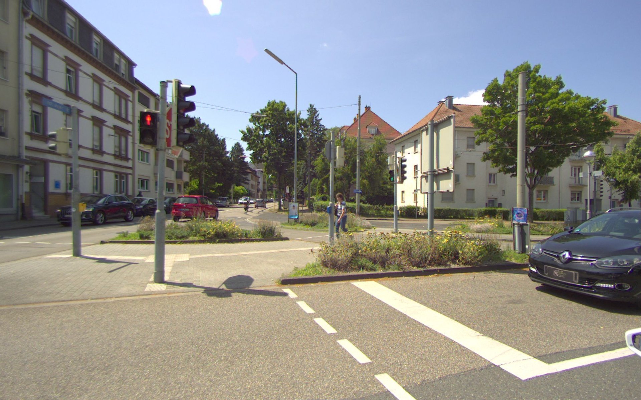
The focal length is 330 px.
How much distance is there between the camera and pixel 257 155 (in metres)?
43.1

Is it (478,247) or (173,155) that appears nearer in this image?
(173,155)

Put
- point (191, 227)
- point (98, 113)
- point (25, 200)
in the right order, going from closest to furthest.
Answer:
point (191, 227) < point (25, 200) < point (98, 113)

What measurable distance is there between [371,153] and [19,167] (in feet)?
90.1

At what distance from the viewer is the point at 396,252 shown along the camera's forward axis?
7.18 meters

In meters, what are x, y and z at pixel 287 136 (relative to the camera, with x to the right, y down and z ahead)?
(-4.37, -7.71, 40.25)

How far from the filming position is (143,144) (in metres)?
5.54

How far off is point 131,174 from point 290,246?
28.1 metres

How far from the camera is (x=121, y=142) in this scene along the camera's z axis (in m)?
29.7

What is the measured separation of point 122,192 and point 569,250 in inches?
1277

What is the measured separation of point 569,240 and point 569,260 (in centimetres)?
32

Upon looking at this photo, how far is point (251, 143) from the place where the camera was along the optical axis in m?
42.3

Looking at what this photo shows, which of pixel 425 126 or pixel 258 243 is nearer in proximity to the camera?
pixel 425 126

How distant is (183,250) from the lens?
8.29 meters

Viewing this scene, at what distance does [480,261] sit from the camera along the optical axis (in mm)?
7578

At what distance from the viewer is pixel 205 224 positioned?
1071cm

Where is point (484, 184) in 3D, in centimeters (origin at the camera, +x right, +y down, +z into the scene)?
(1915, -210, 3896)

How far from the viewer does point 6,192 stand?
58.6 ft

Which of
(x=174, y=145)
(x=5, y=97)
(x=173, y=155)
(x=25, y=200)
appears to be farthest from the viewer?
(x=25, y=200)

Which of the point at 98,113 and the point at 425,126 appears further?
the point at 98,113

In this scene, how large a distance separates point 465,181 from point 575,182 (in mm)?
13818

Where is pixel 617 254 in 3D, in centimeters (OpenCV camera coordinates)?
(436, 74, 487)

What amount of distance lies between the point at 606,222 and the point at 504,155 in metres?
22.2
